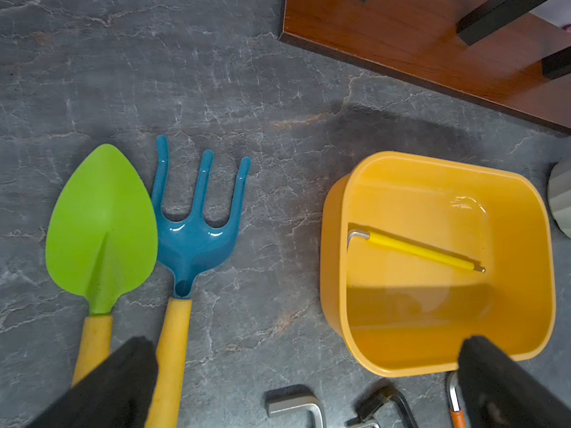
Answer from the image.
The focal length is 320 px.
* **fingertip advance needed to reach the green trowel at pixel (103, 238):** 12.6 cm
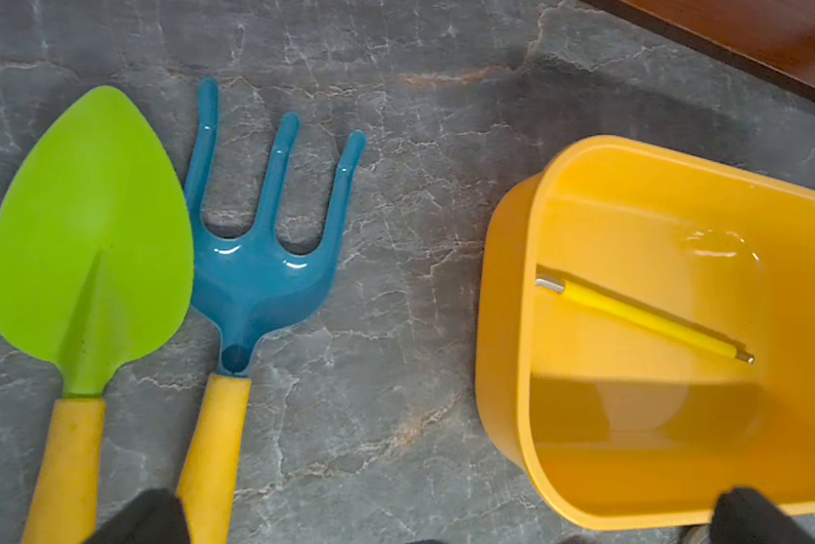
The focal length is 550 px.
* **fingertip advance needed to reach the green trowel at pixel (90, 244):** 12.7 cm
